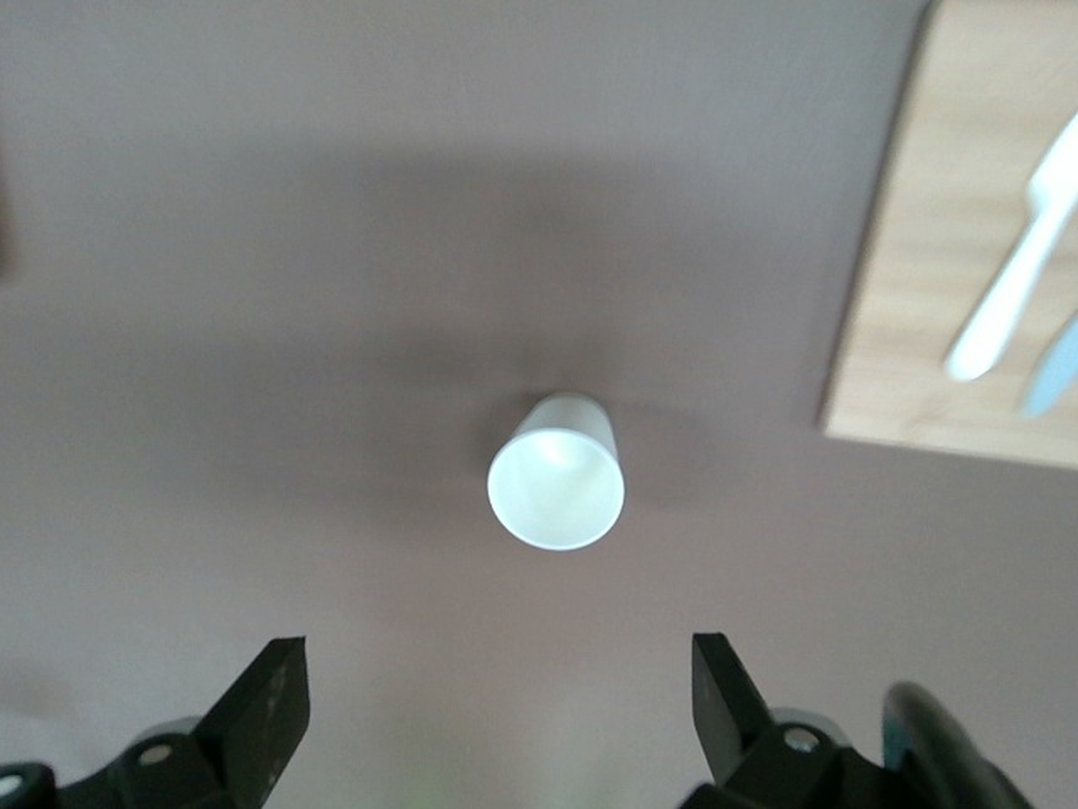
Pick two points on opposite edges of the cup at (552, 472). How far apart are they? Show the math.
Real span ~ 8.7 cm
Edges: (537, 405), (569, 548)
Span in pixels = sqrt((569 - 537)**2 + (548 - 405)**2) = 147 px
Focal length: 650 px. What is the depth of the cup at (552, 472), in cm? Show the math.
Depth = focal length * real span / span in pixels = 650 * 8.7 / 147 = 38.5 cm
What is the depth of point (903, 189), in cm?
34.9
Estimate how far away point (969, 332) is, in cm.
36.8
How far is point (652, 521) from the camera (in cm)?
45.5
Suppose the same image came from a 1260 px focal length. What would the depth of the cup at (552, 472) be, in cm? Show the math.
Depth = focal length * real span / span in pixels = 1260 * 8.7 / 147 = 74.6 cm
